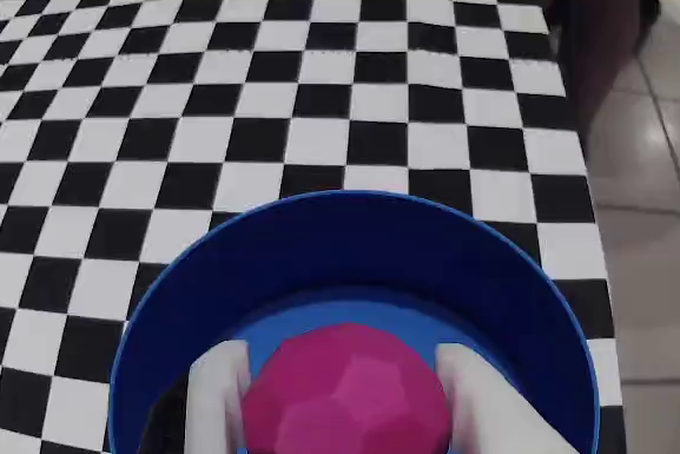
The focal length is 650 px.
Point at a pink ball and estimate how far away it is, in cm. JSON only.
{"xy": [347, 413], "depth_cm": 9.4}
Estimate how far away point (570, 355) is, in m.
0.135
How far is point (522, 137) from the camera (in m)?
0.221
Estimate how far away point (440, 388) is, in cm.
10.6
